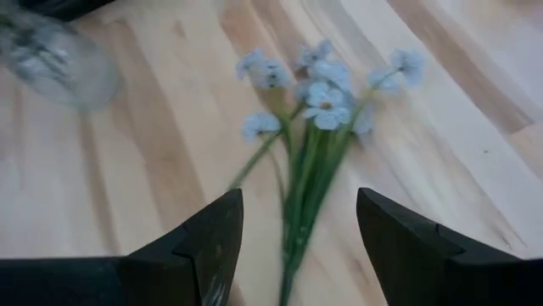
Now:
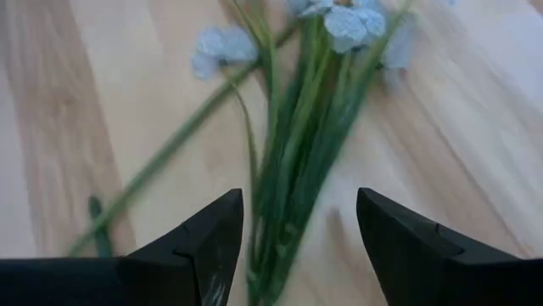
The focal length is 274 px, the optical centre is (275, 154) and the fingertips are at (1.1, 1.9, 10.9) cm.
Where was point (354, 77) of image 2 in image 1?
[337, 142]
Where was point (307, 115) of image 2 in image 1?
[310, 165]
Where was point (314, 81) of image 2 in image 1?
[314, 144]
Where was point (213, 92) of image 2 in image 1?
[256, 151]
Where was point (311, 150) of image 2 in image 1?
[314, 185]
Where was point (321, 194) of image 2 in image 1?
[320, 209]
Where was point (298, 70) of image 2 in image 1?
[305, 136]
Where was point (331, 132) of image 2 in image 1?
[325, 173]
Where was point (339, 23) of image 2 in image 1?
[322, 122]
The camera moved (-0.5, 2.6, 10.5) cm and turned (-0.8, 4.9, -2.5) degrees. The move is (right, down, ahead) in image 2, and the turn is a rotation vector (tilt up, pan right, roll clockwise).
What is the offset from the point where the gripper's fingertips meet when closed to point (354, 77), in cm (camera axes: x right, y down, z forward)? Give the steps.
In image 1: (337, 142)
Lens distortion: small
Without the rotation = (337, 142) rotated by (0.8, -4.9, 2.5) degrees = (313, 141)
Parallax in y = 141 - 77 = 64 px
Pixels from centre = 141 - 154 = -13 px
Depth = (focal length * move down - pixels from centre * move ahead) / parallax = (274 * 2.6 - (-13) * 10.5) / 64 = (712.4 - (-136.5)) / 64 = 848.9 / 64 = 13.3 cm
Right of the camera = (x - centre x) * depth / focal length = (354 - 275) * 13.3 / 274 = 3.8 cm
Down from the camera = (y - centre y) * depth / focal length = (77 - 154) * 13.3 / 274 = -3.7 cm
Offset = (right, down, depth) - fingertips = (3.8, -3.7, 13.3) - (1.1, 1.9, 10.9) = (2.7, -5.6, 2.4) cm
If I closed now, would that point be between the fingertips? no
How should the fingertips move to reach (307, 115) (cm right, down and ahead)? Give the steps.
In image 1: (310, 165)
Lens distortion: small
Without the rotation = (310, 165) rotated by (0.8, -4.9, 2.5) degrees = (286, 162)
Parallax in y = 162 - 115 = 47 px
Pixels from centre = 162 - 154 = 8 px
Depth = (focal length * move down - pixels from centre * move ahead) / parallax = (274 * 2.6 - 8 * 10.5) / 47 = (712.4 - 84) / 47 = 628.4 / 47 = 13.4 cm
Right of the camera = (x - centre x) * depth / focal length = (307 - 275) * 13.4 / 274 = 1.6 cm
Down from the camera = (y - centre y) * depth / focal length = (115 - 154) * 13.4 / 274 = -1.9 cm
Offset = (right, down, depth) - fingertips = (1.6, -1.9, 13.4) - (1.1, 1.9, 10.9) = (0.5, -3.8, 2.5) cm
If I closed now, would that point be between the fingertips? no
